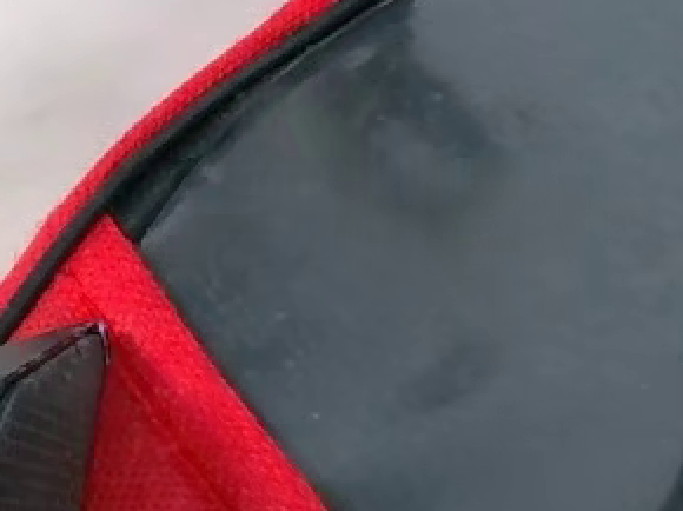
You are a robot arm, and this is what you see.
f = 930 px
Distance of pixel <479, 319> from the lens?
11.1 cm.
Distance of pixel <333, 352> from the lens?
10.8 cm.
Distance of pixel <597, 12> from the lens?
13.2 cm.
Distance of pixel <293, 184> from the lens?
11.8 cm.
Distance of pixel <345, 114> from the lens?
12.3 cm.
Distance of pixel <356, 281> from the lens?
11.3 cm.
